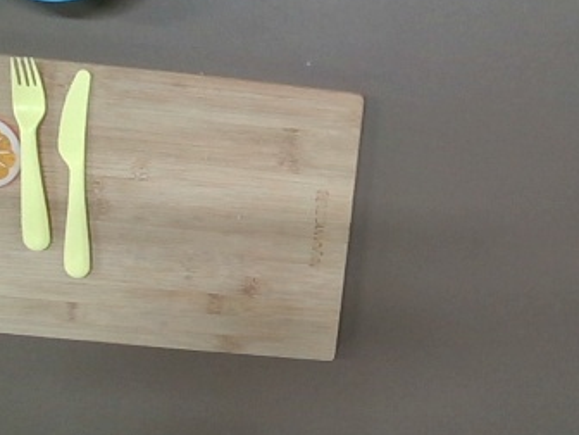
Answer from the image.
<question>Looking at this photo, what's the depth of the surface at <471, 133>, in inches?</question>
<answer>22.2 inches.</answer>
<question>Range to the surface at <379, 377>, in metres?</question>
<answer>0.617 metres.</answer>
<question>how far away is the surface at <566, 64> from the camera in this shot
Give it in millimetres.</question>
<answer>548 millimetres.</answer>
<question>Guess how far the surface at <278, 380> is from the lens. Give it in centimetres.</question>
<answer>62.0 centimetres.</answer>
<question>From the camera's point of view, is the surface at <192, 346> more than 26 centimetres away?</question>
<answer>Yes.</answer>
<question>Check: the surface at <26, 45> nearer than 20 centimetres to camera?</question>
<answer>No.</answer>
